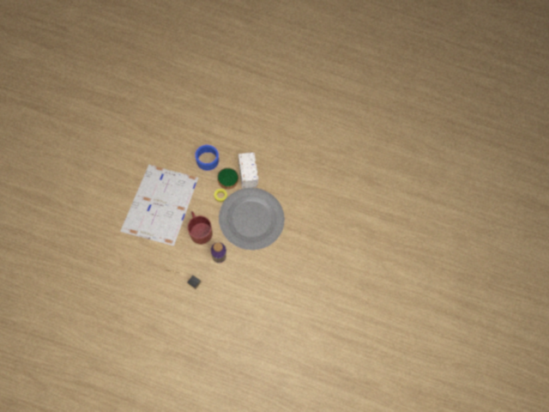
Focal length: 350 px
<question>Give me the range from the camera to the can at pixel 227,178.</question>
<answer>Roughly 142 cm.</answer>
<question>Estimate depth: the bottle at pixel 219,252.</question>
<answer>Roughly 122 cm.</answer>
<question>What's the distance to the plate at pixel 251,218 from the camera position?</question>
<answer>Roughly 140 cm.</answer>
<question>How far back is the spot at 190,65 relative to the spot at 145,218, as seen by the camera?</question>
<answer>Roughly 29 cm.</answer>
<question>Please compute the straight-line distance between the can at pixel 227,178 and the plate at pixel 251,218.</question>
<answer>Roughly 19 cm.</answer>
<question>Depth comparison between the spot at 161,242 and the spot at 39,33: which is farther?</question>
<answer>The spot at 39,33.</answer>
